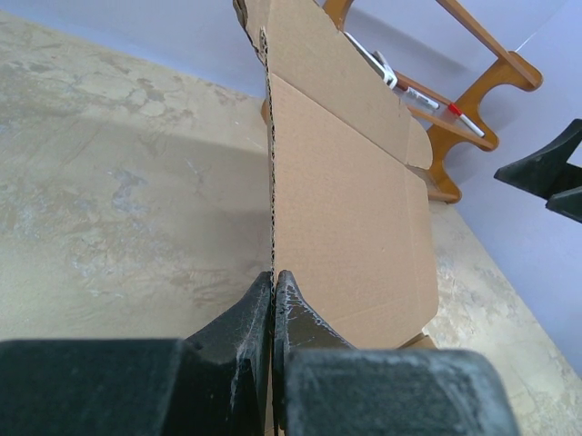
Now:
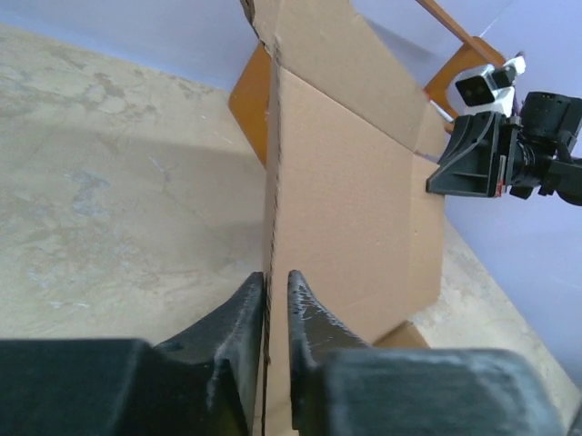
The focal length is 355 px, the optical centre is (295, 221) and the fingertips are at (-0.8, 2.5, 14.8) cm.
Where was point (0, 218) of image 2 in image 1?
[49, 209]
